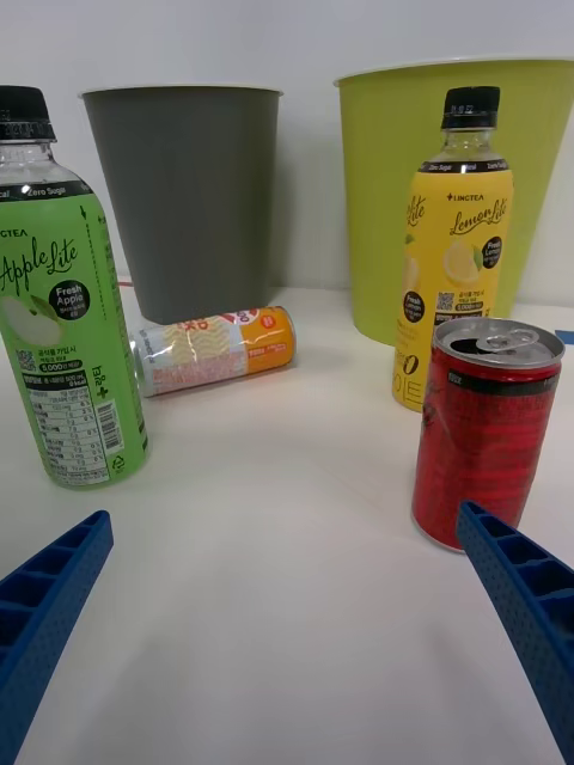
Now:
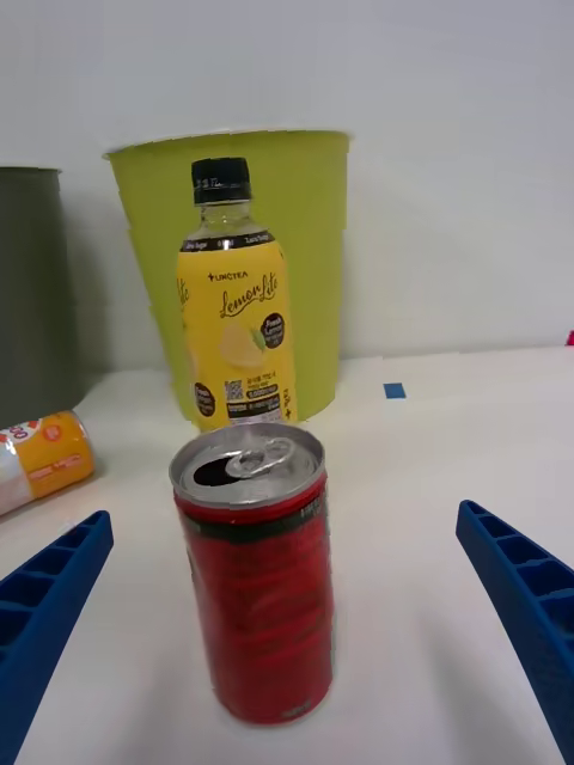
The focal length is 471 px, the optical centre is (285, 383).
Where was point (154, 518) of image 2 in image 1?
[346, 403]
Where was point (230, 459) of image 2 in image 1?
[477, 340]
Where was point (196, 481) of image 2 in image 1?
[453, 348]
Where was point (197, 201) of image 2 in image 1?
[444, 126]
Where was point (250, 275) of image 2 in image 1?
[485, 199]
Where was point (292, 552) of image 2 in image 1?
[528, 412]
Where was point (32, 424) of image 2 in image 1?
[252, 312]
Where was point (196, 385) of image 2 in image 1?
[408, 293]
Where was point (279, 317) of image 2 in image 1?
[499, 241]
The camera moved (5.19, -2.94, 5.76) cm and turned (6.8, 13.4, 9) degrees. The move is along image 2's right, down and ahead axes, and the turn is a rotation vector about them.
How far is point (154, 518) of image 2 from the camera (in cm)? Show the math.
In image 1: (346, 403)
Lens distortion: small
With the camera's turn undone = (346, 403) rotated by (-6.8, -13.4, -9) degrees = (243, 458)
Shift in x = 243 - 154 = 89 px
Pixels from centre = 243 - 285 = -42 px
Depth = (focal length * move right - pixels from centre * move ahead) / shift = (471 * 5.19 - (-42) * 5.76) / 89 = (2444.49 - (-241.92)) / 89 = 2686.41 / 89 = 30.2 cm
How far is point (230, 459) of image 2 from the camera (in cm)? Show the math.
In image 1: (477, 340)
Lens distortion: small
With the camera's turn undone = (477, 340) rotated by (-6.8, -13.4, -9) degrees = (353, 378)
Shift in x = 353 - 230 = 123 px
Pixels from centre = 353 - 285 = 68 px
Depth = (focal length * move right - pixels from centre * move ahead) / shift = (471 * 5.19 - 68 * 5.76) / 123 = (2444.49 - 391.68) / 123 = 2052.81 / 123 = 16.7 cm
